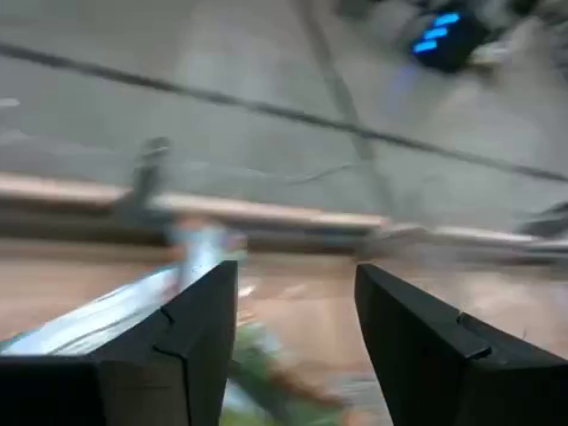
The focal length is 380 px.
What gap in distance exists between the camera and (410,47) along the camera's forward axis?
299.2 cm

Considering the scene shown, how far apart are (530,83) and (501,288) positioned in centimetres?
410.8

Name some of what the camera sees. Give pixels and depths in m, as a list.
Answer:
- silvery-blue wrapper (113, 320): 0.201 m

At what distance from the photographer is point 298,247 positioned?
30.8 cm

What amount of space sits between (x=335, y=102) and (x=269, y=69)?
0.394 meters

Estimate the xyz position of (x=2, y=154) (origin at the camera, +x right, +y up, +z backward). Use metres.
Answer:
(-0.827, 0.173, -1.085)

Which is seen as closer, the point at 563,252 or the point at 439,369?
the point at 439,369

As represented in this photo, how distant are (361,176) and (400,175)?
0.263m

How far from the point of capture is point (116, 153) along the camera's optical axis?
1259 mm

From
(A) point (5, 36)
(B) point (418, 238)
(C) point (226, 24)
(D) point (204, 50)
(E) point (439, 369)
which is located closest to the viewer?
(E) point (439, 369)

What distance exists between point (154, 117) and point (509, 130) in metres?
2.616

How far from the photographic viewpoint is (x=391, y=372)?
84mm

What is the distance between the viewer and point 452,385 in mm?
63

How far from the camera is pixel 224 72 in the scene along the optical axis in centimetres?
180.6

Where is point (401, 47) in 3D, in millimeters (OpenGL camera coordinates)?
(913, 1284, -3010)

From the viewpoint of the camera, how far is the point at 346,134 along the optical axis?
1.941 metres

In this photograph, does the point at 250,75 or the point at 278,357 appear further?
the point at 250,75

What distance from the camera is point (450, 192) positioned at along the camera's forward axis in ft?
6.664
